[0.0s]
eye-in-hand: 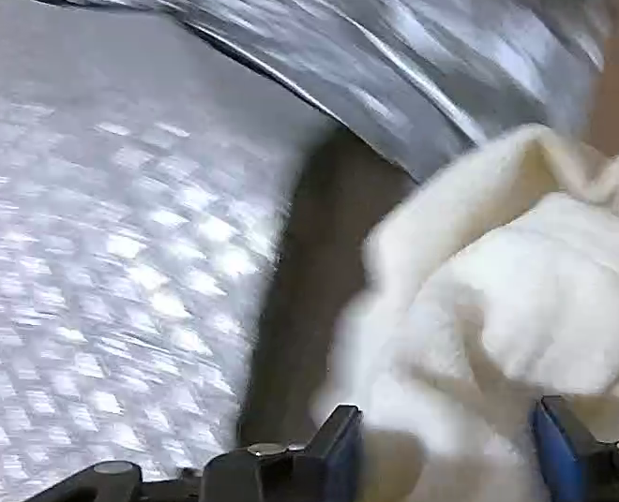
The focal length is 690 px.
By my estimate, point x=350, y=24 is 1.031 metres from the camera.
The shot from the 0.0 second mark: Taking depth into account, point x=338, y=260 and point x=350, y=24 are 0.367 metres apart.
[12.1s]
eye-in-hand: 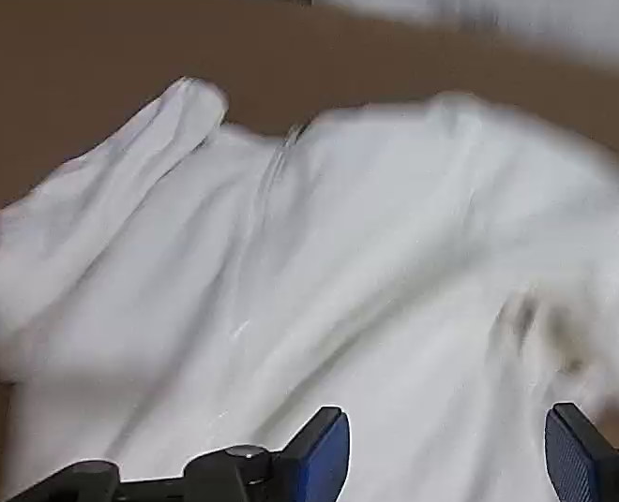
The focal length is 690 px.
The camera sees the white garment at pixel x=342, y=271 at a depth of 0.571 metres.
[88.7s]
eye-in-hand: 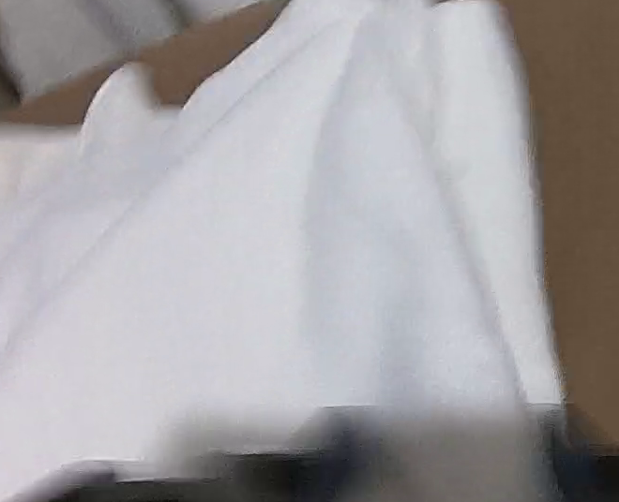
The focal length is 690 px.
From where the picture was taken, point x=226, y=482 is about 0.087 metres away.
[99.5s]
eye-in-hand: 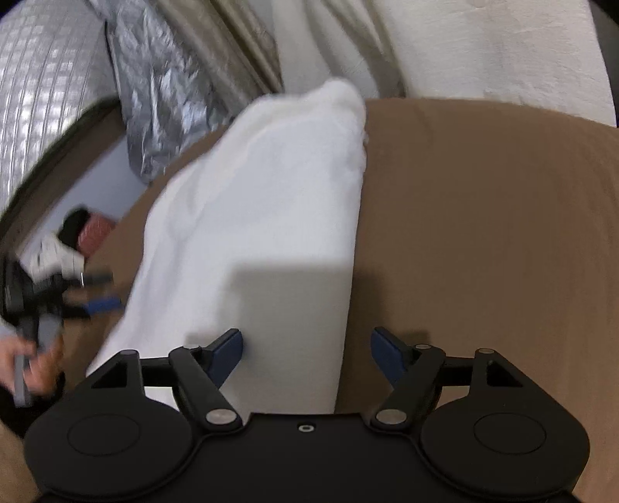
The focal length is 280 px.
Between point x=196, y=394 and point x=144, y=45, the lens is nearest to point x=196, y=394.
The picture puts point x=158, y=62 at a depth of 0.767 metres.
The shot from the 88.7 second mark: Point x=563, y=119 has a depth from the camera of 0.227 metres.
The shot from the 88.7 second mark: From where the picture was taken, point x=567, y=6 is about 0.273 metres away.
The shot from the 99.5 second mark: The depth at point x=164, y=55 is 0.762 metres.
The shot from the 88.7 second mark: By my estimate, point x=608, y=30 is 0.248 metres from the camera.
